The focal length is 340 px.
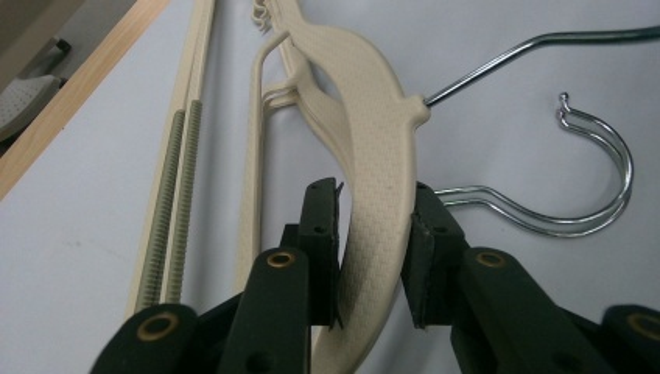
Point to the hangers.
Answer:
[366, 148]

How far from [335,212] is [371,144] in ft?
0.07

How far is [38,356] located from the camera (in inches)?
6.77

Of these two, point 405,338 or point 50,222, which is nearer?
point 405,338

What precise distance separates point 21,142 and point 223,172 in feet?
0.83

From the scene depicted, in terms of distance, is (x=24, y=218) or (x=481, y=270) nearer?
(x=481, y=270)

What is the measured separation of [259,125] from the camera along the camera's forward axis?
0.595 ft

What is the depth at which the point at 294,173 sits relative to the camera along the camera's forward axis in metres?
0.17

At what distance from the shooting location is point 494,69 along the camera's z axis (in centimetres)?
15.5

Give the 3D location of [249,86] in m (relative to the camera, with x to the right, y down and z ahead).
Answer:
(-0.049, -0.060, 0.203)

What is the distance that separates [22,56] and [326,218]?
1.36 m

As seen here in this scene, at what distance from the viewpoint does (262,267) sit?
0.07 m

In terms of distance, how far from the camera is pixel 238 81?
0.21 m

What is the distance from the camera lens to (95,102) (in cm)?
25.1

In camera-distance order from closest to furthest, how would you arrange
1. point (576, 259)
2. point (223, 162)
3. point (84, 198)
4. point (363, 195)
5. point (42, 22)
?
point (363, 195) → point (576, 259) → point (223, 162) → point (84, 198) → point (42, 22)

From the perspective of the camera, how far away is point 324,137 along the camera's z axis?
0.17 metres

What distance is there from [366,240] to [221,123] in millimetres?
144

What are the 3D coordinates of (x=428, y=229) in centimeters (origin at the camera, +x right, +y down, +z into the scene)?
(2.1, 0.9, 7.3)
